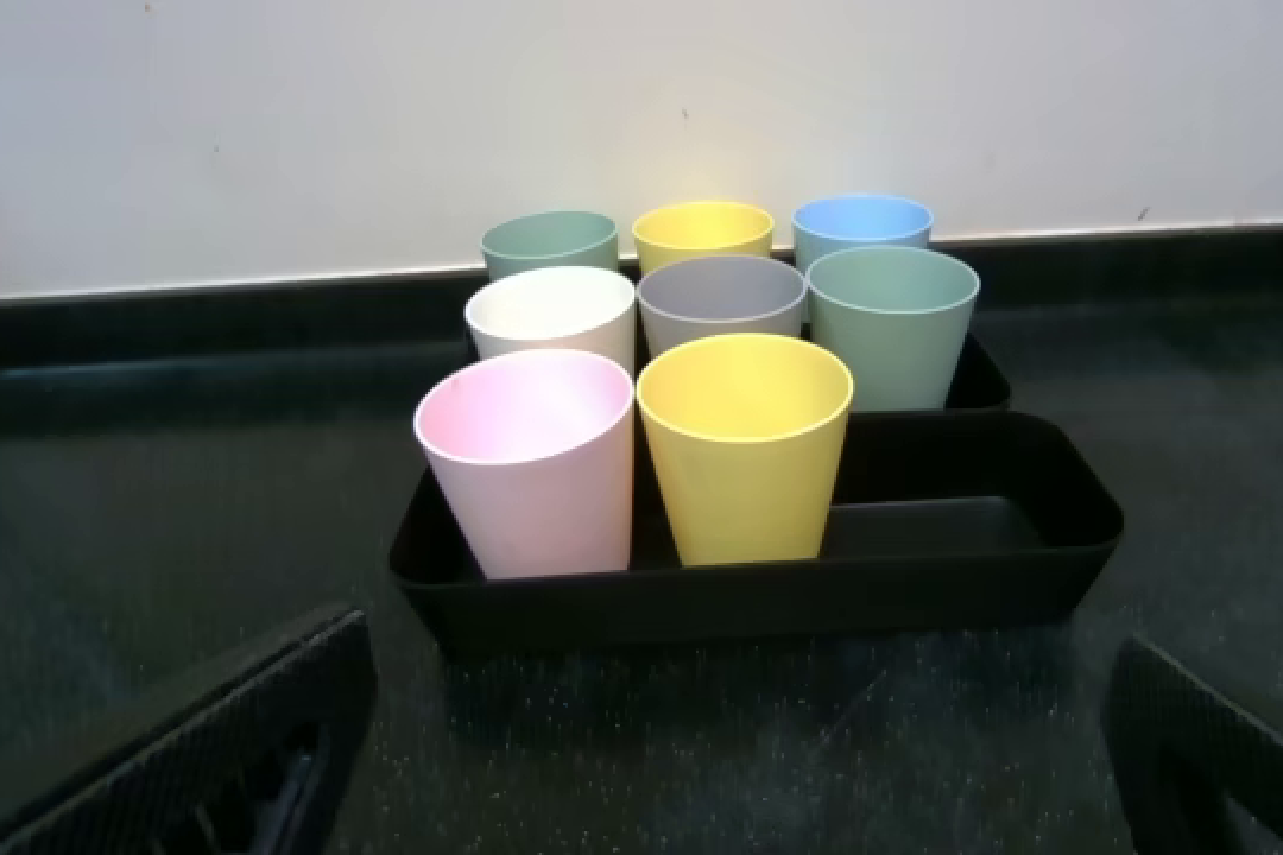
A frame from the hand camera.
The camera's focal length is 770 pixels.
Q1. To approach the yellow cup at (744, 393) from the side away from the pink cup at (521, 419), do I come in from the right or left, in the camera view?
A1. Right

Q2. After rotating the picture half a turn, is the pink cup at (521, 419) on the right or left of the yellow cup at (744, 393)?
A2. Right

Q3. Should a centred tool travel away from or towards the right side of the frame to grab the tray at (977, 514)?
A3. Towards

